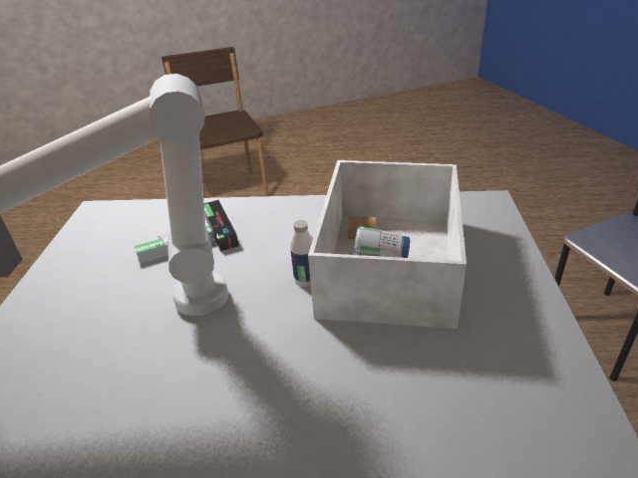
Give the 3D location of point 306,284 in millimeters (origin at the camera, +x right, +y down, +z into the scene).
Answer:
(-27, 103, 1156)

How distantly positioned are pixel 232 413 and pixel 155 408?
141mm

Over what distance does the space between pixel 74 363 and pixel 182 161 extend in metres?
0.456

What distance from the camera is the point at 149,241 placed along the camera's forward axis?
1284 mm

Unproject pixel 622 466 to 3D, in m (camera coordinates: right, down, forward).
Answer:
(0.476, 0.358, 0.762)

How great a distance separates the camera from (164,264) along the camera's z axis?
126.2 cm

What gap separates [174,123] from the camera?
2.850ft

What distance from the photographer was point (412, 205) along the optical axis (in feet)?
4.342

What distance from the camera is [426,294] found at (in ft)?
3.227

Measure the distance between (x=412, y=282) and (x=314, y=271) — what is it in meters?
0.192

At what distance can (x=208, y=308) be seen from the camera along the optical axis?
43.16 inches

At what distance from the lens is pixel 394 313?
40.44 inches

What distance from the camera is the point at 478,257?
3.964ft

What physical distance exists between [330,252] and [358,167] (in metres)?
0.242

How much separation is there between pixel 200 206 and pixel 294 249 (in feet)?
0.729

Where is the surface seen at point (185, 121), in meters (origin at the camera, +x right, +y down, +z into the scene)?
(-0.223, -0.197, 0.871)

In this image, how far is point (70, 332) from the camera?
109.2cm

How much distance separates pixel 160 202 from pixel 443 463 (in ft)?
3.515
